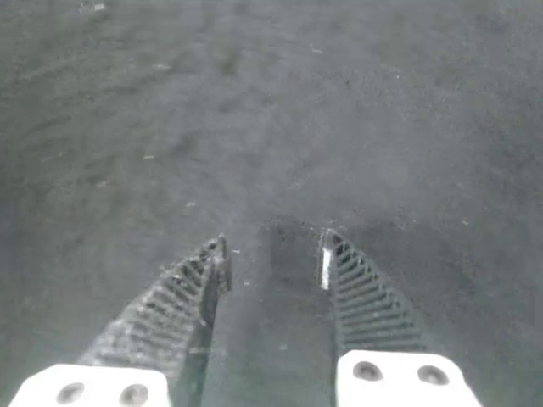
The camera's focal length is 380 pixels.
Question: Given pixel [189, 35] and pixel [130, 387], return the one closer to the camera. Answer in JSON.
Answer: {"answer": "pixel [130, 387]"}

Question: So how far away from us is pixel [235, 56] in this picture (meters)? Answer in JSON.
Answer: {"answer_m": 0.148}

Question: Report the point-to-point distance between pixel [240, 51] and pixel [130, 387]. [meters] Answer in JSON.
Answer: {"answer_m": 0.120}

